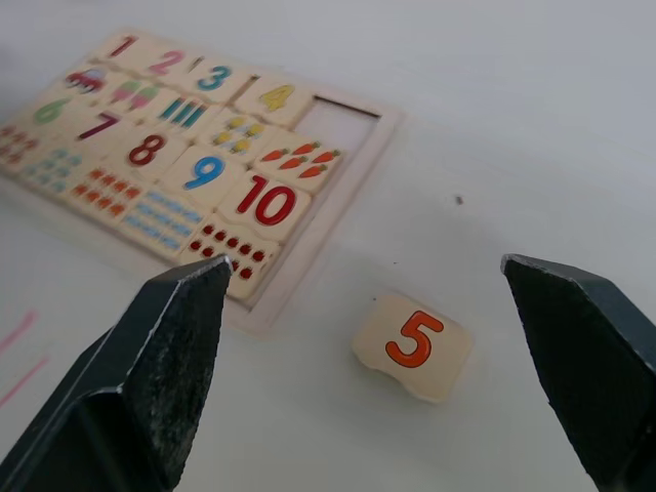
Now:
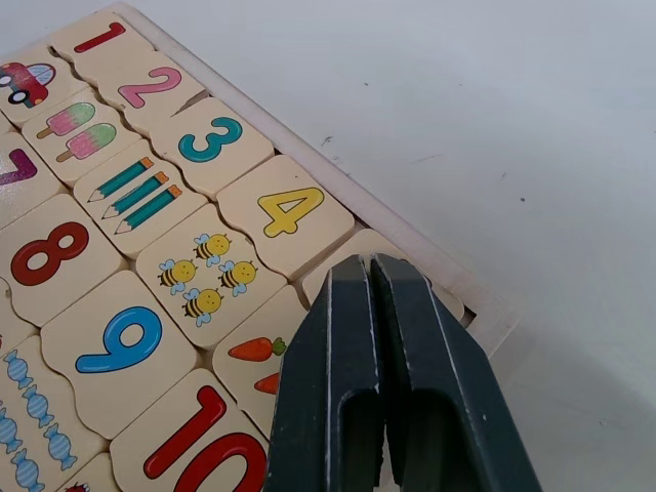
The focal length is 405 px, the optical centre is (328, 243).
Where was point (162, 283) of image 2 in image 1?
[214, 145]
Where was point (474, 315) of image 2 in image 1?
[379, 116]
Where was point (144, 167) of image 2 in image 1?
[181, 101]
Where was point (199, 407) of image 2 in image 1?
[254, 183]
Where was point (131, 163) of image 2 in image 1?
[173, 102]
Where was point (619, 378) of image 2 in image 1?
[456, 123]
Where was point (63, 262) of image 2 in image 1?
[156, 152]
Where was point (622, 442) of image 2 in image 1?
[461, 146]
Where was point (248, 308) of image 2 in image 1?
[264, 142]
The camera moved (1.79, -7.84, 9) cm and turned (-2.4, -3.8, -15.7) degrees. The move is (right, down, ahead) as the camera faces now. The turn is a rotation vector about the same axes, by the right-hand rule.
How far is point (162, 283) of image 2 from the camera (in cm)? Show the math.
Match in image 1: (214, 145)
Lens distortion: small
Corrected for the turn = (214, 145) rotated by (2.4, 3.8, 15.7) degrees = (274, 105)
Parallax in y = 105 - 283 = -178 px
Pixels from centre = 105 - 243 = -138 px
Depth = (focal length * move down - pixels from centre * move ahead) / parallax = (405 * (-7.84) - (-138) * 9) / (-178) = (-3175.2 - (-1242)) / (-178) = -1933.2 / (-178) = 10.9 cm
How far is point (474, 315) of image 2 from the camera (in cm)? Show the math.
Match in image 1: (379, 116)
Lens distortion: small
Corrected for the turn = (379, 116) rotated by (2.4, 3.8, 15.7) degrees = (443, 118)
Parallax in y = 118 - 315 = -197 px
Pixels from centre = 118 - 243 = -125 px
Depth = (focal length * move down - pixels from centre * move ahead) / parallax = (405 * (-7.84) - (-125) * 9) / (-197) = (-3175.2 - (-1125)) / (-197) = -2050.2 / (-197) = 10.4 cm
